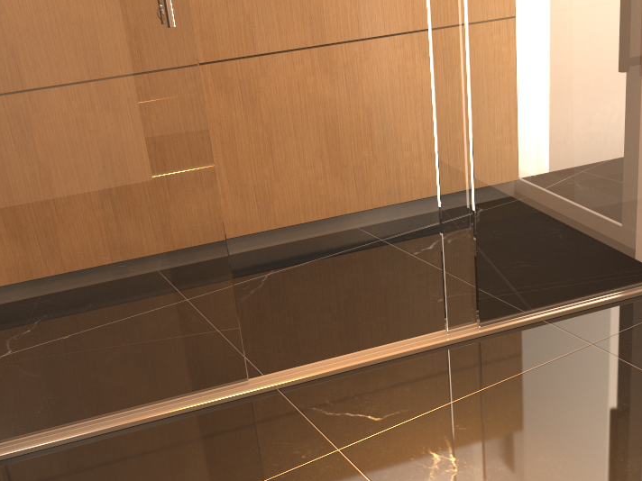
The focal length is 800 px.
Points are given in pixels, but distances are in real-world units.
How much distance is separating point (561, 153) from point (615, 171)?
243mm

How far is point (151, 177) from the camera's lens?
2.38 m

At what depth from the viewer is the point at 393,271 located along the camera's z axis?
3504 millimetres

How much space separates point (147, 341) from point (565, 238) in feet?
4.94

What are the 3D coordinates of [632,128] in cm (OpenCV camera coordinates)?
(109, -39, 281)

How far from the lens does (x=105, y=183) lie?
7.69 ft

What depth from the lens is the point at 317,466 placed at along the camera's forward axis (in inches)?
89.8

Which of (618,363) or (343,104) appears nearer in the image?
(618,363)

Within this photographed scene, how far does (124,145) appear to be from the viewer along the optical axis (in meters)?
2.33

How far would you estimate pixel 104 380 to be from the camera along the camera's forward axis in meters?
2.54

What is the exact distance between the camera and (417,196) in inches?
159

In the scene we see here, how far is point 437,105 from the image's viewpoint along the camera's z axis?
2.59 metres

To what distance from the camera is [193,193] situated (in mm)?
2434

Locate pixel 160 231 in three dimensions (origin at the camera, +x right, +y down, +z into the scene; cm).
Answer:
(-49, -3, 244)

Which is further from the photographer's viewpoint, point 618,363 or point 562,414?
point 618,363

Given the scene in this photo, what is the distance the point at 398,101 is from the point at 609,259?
135cm

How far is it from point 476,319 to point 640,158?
82 centimetres

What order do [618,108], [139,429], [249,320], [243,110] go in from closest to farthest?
[139,429] → [618,108] → [249,320] → [243,110]

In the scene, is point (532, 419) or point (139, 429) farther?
point (139, 429)

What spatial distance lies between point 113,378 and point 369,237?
171cm

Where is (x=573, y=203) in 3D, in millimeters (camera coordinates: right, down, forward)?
(895, -133, 2838)

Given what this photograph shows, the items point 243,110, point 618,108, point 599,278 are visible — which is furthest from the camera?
point 243,110

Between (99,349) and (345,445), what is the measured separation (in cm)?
82
